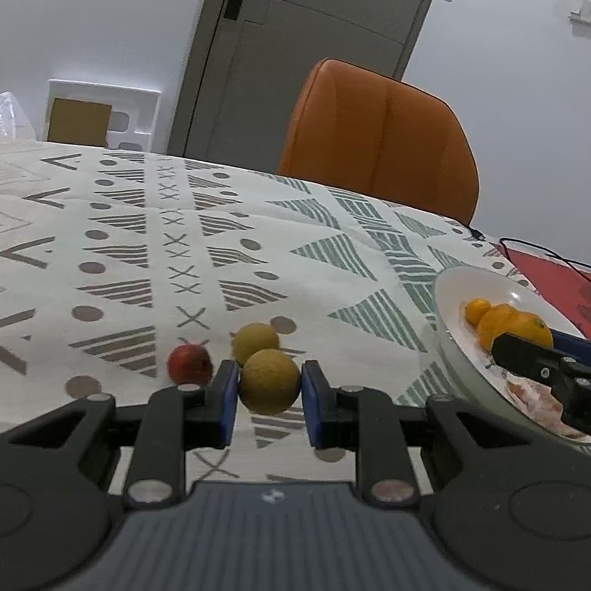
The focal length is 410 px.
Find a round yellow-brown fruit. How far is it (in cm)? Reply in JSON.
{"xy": [271, 378], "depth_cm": 13.4}
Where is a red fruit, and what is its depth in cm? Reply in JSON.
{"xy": [188, 361], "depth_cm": 20.3}
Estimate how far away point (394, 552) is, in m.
0.045
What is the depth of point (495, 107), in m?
1.123
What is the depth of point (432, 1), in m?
1.399
